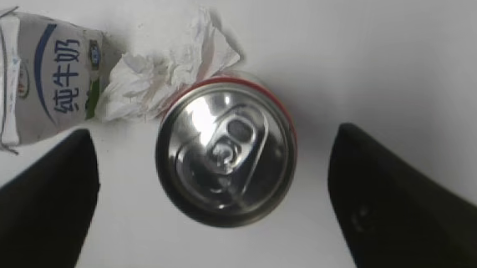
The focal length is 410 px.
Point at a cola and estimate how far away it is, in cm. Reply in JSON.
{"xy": [227, 151], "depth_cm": 15.4}
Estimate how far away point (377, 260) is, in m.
0.095
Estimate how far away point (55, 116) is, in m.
0.238
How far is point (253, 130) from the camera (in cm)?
15.4
